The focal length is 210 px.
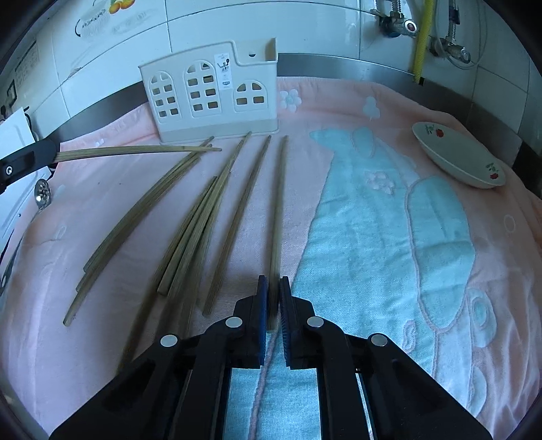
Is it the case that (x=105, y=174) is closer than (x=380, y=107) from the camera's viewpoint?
Yes

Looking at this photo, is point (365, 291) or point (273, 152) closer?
point (365, 291)

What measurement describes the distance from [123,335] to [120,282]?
0.151 ft

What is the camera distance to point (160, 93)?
21.7cm

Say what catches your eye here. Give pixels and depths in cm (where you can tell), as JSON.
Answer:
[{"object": "cream utensil holder", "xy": [209, 98], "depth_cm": 22.7}, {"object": "slotted metal spoon", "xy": [42, 191]}]

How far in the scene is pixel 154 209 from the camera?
185mm

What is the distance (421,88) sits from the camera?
24.8 centimetres

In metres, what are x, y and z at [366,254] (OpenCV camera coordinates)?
(0.071, 0.018, 0.141)

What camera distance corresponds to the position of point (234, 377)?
0.09 m

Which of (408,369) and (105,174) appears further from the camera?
(105,174)

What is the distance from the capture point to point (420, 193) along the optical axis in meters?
0.18

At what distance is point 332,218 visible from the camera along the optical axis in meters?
0.17

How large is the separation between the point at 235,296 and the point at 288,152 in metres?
0.18

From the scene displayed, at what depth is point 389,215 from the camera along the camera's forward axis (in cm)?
16.5

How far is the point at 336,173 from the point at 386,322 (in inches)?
6.10

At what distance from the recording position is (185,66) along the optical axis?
0.613 feet

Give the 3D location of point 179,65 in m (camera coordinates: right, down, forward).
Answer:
(-0.115, -0.210, 0.185)

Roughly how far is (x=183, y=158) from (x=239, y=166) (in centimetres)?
8.6
